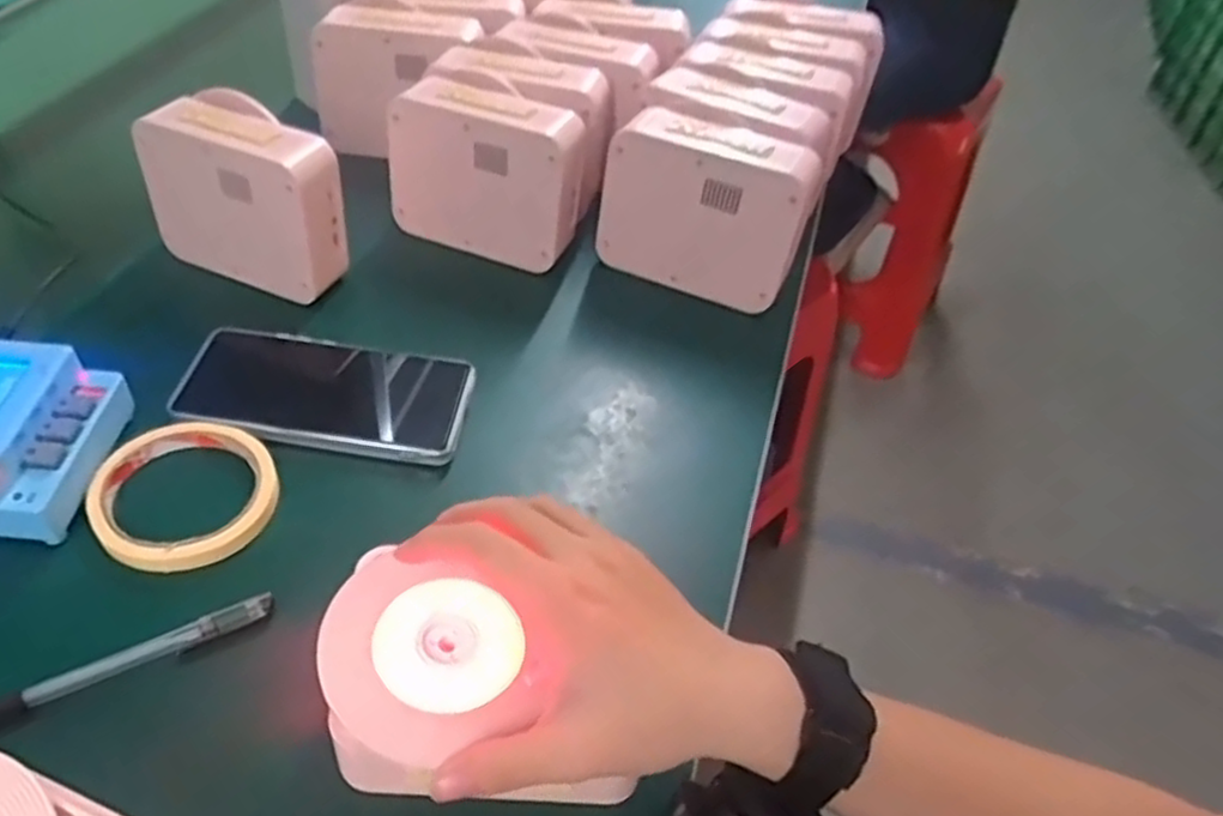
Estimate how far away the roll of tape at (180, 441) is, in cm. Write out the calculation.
Edges: (84, 499), (278, 499)
Real size ≈ 10.2 cm
Apparent size = 278 - 84 = 194 px
Focal length ≈ 830 px
Distance from the camera = focal length * real size / apparent size = 830 * 10.2 / 194 = 43.6 cm
